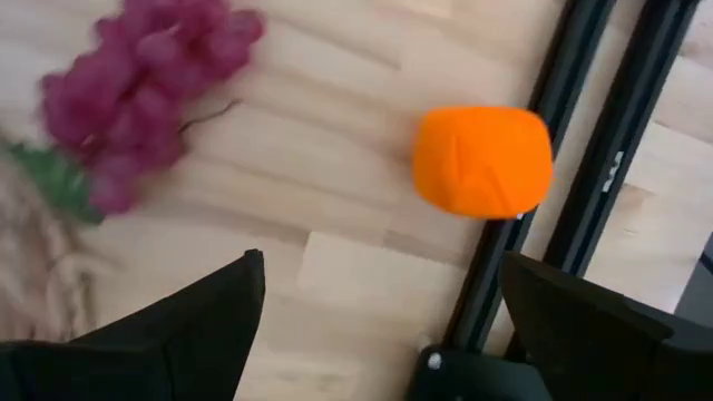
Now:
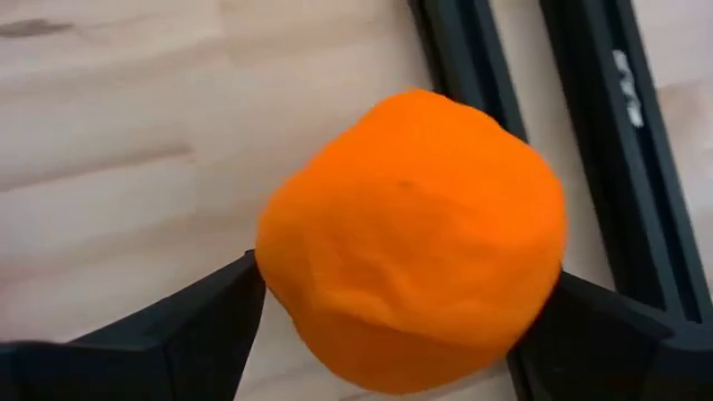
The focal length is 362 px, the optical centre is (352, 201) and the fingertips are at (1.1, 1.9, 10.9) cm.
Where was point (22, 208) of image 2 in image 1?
[309, 49]
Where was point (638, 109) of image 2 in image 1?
[609, 185]
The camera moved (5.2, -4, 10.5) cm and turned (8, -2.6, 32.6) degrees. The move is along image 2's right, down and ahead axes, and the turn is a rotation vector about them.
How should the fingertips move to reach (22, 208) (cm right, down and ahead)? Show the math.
Same point in image 1: (309, 49)
Lens distortion: small
Without the rotation = (309, 49) rotated by (-8, 2.6, -32.6) degrees = (268, 144)
Shift in x = 268 - 22 = 246 px
Pixels from centre = 268 - 352 = -84 px
Depth = (focal length · move right - pixels from centre · move ahead) / shift = (362 · 5.2 - (-84) · 10.5) / 246 = (1882.4 - (-882)) / 246 = 2764.4 / 246 = 11.2 cm
Right of the camera ≈ -10.4 cm
Down from the camera ≈ 0.2 cm
From the fingertips = (right, down, depth) - fingertips = (-10.4, 0.2, 11.2) - (1.1, 1.9, 10.9) = (-11.5, -1.7, 0.3) cm
Is that point where the fingertips would close? no
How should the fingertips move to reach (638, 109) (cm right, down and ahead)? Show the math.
Same point in image 1: (609, 185)
Lens distortion: small
Without the rotation = (609, 185) rotated by (-8, 2.6, -32.6) degrees = (591, 91)
Shift in x = 591 - 638 = -47 px
Pixels from centre = 591 - 352 = 239 px
Depth = (focal length · move right - pixels from centre · move ahead) / shift = (362 · 5.2 - 239 · 10.5) / (-47) = (1882.4 - 2509.5) / (-47) = -627.1 / (-47) = 13.3 cm
Right of the camera ≈ 10.7 cm
Down from the camera ≈ -3.5 cm
From the fingertips = (right, down, depth) - fingertips = (10.7, -3.5, 13.3) - (1.1, 1.9, 10.9) = (9.6, -5.4, 2.4) cm
Is that point where the fingertips would close? no
